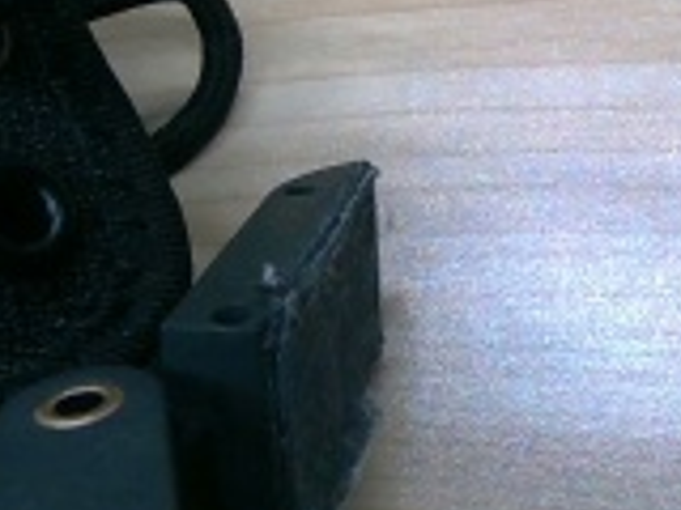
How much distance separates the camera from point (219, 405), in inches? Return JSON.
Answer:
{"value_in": 2.9}
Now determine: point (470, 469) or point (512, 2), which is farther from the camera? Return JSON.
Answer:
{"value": "point (512, 2)"}
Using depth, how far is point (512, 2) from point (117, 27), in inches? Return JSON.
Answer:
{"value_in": 2.3}
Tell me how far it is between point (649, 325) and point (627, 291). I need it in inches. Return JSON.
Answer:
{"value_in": 0.2}
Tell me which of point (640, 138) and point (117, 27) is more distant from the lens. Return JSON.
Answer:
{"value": "point (117, 27)"}
